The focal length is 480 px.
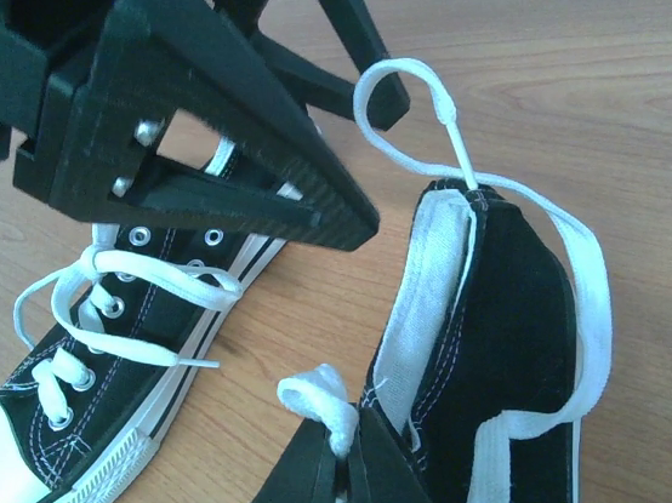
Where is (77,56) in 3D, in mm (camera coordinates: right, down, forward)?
(-52, -39, 95)

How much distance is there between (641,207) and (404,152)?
114 mm

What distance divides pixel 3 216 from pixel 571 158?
40.4cm

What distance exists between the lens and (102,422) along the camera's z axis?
19.2 cm

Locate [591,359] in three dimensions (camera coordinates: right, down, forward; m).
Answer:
(0.077, 0.032, 0.141)

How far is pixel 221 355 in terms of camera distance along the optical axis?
22.7 cm

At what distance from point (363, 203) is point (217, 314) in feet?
0.430

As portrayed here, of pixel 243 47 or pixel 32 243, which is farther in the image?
pixel 32 243

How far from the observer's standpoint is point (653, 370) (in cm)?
16.1

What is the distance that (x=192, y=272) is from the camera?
0.206 metres

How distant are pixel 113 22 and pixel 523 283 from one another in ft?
0.433

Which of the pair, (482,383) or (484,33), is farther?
(484,33)

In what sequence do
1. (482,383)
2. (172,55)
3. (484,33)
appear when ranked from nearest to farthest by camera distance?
(172,55)
(482,383)
(484,33)

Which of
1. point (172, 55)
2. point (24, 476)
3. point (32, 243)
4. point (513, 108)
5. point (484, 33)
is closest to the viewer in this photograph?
point (172, 55)

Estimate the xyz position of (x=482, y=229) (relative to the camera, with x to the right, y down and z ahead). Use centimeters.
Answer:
(4.4, -0.6, 14.3)

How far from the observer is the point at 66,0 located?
96 mm

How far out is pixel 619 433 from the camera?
0.154 meters

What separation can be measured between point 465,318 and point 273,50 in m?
0.118

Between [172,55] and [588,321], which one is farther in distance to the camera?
[588,321]

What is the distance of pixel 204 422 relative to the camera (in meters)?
0.211

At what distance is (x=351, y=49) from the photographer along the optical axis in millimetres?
160

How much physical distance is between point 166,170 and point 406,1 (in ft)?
0.881

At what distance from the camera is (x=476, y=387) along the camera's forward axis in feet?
0.476
